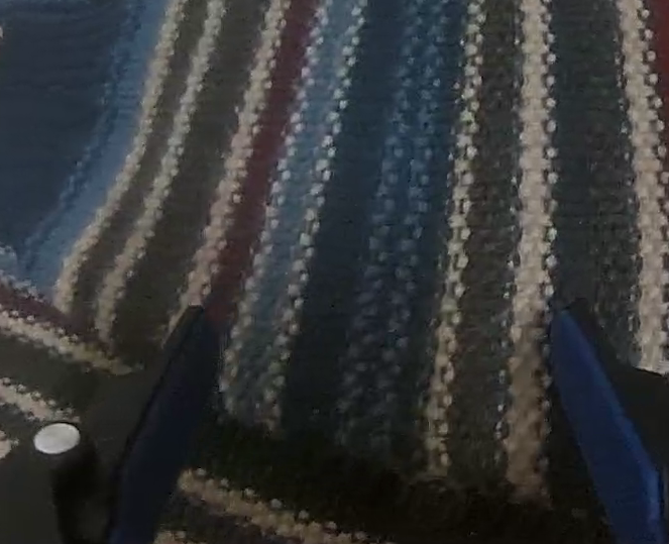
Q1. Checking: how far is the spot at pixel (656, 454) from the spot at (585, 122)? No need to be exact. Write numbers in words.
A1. Eighty-nine millimetres.

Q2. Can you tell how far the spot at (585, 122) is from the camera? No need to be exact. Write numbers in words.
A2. One hundred thirty-six millimetres.

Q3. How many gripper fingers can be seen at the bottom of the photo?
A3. Two fingers

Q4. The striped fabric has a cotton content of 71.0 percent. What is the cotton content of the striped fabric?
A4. 71.0 percent

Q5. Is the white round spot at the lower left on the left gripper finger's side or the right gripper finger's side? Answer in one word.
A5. Left

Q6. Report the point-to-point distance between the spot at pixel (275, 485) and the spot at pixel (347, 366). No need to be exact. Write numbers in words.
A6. Thirty-four millimetres.

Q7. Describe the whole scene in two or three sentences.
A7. A gripper with two dark fingers that have blue inner faces is held over a knitted or woven striped fabric. The fabric has stripes in blue, cream, dark grey-brown and red, and it fills almost the whole view. The lighting is dim.

